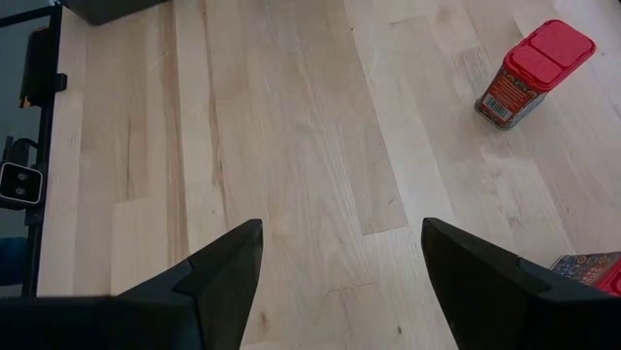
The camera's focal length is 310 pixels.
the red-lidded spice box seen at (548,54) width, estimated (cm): 4.6
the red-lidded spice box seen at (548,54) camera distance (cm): 26.3
